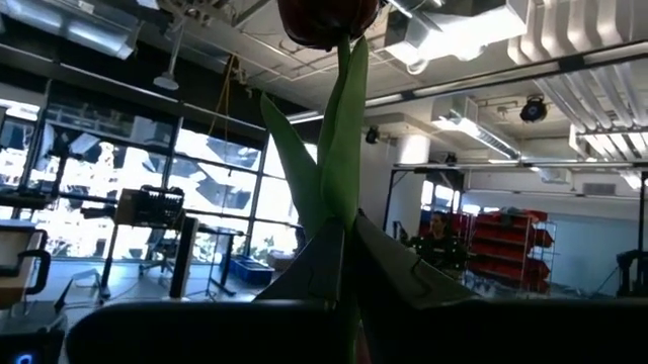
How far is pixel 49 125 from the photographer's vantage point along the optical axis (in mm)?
3806

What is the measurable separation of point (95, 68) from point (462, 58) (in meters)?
4.17

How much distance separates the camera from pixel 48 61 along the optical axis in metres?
3.75

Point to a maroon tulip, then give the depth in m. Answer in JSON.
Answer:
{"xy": [329, 15], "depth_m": 0.127}

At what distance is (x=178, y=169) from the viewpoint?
4.57m

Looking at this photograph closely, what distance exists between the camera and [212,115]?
472.9cm

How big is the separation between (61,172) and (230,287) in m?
2.38

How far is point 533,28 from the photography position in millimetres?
2449

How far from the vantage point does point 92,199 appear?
3.90m

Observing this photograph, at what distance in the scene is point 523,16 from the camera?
226.2cm

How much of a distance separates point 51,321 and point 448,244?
118.94 inches

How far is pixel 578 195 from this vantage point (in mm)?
5029

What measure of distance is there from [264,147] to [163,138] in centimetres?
147.9

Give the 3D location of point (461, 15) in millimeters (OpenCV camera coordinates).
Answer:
(966, -1132, 2262)

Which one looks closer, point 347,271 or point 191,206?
point 347,271

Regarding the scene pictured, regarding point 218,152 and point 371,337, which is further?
point 218,152

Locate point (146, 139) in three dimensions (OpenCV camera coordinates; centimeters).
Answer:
(-235.3, -53.1, 437.9)

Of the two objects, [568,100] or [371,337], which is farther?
[568,100]
